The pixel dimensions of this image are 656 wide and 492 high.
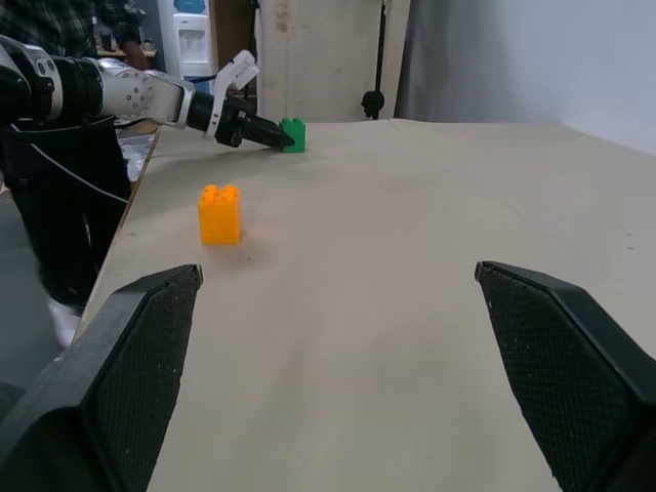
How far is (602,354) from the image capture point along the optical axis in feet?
0.202

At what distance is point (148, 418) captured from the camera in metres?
0.070

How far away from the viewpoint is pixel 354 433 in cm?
19.2

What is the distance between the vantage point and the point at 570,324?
0.068 m

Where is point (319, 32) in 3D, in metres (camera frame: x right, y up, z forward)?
(-0.007, 0.544, 1.039)

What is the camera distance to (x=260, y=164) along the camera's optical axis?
52.4 centimetres

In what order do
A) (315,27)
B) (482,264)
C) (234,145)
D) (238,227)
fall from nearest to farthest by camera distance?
(482,264), (238,227), (234,145), (315,27)

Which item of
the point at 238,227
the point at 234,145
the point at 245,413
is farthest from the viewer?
the point at 234,145

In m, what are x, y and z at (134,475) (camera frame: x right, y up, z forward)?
(-0.030, -0.038, 0.065)

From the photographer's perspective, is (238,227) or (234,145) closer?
(238,227)

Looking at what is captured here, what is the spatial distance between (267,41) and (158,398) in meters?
1.098

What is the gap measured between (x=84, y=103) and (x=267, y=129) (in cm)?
20.6

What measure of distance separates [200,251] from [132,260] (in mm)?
51

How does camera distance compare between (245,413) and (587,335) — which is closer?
(587,335)

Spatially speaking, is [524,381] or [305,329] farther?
[305,329]

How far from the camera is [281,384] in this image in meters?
0.216

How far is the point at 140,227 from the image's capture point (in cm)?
36.2

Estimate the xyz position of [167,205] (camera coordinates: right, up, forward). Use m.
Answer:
(-0.154, 0.039, 0.405)

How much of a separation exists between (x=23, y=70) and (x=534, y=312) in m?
0.458

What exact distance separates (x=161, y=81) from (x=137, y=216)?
19.0cm

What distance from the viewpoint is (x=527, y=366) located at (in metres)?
0.080

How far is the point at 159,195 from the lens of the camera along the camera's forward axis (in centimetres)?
42.8

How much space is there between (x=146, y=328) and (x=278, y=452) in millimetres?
138
